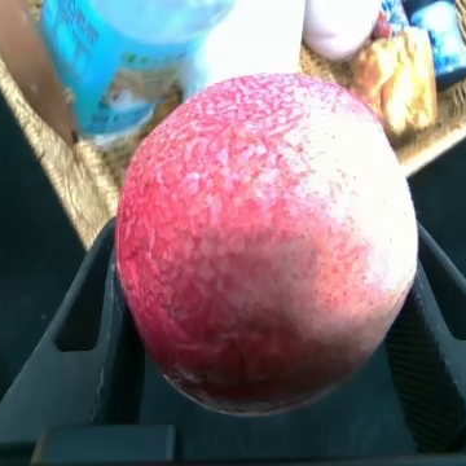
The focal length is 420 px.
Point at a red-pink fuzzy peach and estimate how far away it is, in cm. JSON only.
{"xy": [266, 240], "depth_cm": 7.2}
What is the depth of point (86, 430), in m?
0.068
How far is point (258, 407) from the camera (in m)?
0.082
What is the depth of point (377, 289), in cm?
7.7
